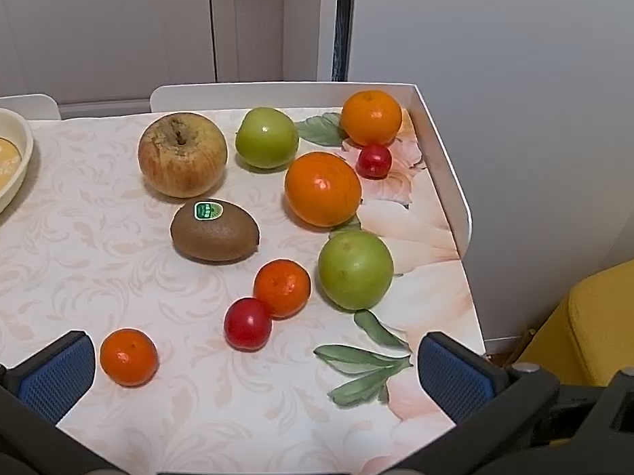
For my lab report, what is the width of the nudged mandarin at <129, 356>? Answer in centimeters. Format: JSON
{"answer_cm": 3.9}
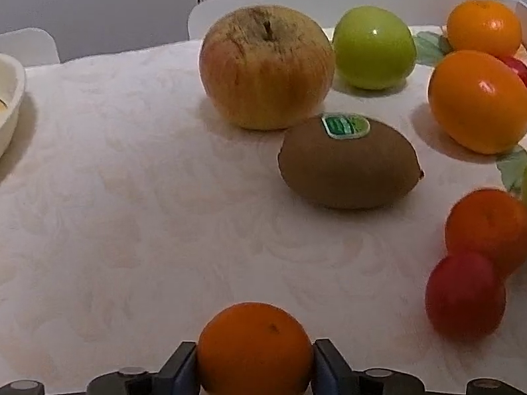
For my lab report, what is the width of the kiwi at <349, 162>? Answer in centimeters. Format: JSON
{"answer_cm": 4.3}
